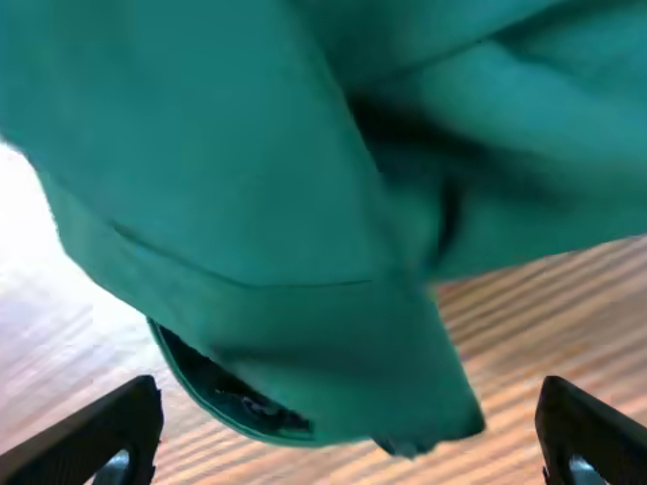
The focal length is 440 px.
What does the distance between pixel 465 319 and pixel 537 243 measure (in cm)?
3.8

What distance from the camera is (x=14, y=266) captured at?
19.2 centimetres

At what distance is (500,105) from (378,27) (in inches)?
1.75

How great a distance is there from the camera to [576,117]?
127 mm

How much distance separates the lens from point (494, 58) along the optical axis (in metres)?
0.129

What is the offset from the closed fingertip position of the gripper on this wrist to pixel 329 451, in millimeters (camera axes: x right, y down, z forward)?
(-3, 53, 87)

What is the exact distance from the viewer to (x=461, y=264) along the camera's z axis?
15.6 cm

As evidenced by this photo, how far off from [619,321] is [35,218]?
0.760 ft

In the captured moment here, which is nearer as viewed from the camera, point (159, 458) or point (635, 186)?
point (635, 186)

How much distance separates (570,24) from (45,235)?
20.8 centimetres

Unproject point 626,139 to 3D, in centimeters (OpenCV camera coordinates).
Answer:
(9.2, -3.2, 12.7)

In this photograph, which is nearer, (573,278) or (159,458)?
(573,278)

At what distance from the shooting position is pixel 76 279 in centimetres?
18.7

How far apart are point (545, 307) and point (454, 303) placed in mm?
33

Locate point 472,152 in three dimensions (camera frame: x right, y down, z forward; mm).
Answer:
(50, -30, 143)

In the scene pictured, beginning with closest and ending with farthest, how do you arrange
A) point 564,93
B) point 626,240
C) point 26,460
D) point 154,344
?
1. point 26,460
2. point 564,93
3. point 626,240
4. point 154,344

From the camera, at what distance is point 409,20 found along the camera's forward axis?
5.17 inches

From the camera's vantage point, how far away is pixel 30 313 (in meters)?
0.195

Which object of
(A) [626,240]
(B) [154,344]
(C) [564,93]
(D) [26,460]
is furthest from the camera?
(B) [154,344]

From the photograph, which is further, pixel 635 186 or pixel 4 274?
pixel 4 274

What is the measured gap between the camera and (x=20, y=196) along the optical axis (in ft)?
0.609

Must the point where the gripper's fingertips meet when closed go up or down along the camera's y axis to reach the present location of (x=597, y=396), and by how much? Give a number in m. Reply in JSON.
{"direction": "down", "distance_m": 0.025}

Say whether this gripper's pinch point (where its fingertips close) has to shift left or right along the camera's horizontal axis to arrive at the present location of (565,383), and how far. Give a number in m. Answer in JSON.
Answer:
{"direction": "right", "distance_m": 0.043}

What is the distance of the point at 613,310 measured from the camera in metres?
0.152

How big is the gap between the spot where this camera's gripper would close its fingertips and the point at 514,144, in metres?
0.093

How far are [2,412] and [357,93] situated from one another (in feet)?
0.697

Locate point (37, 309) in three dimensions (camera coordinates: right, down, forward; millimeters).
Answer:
(-122, 29, 194)
